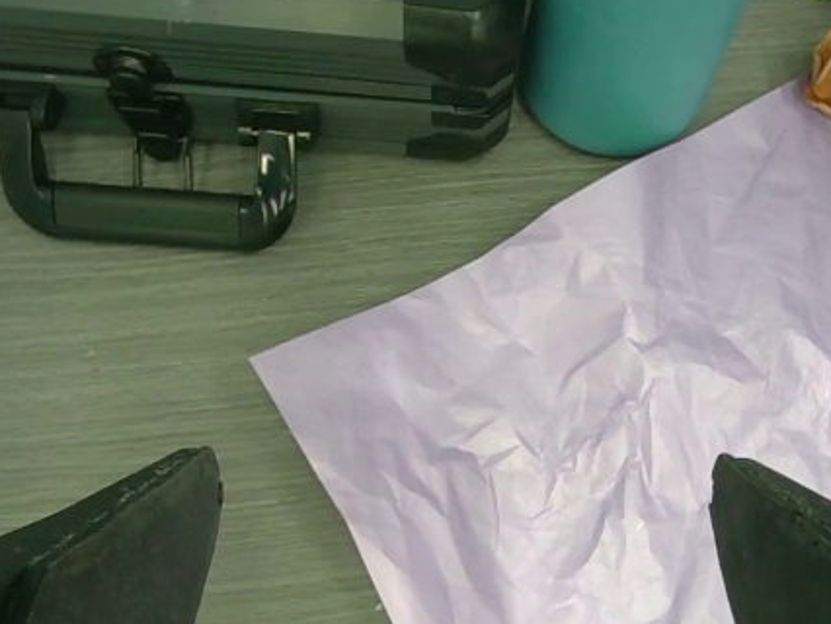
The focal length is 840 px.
To back the gripper away from the crinkled lilac wrapping paper seen at 687,324 along the image's horizontal axis, should it move left or right?
=> Left
Along the camera's axes, how far is it from the black hard-shell carrying case seen at 279,22 to the crinkled lilac wrapping paper seen at 687,324 in each of left/right, up/down and forward/back?
=> 18.0 cm to the right, 12.0 cm down, 6.0 cm forward
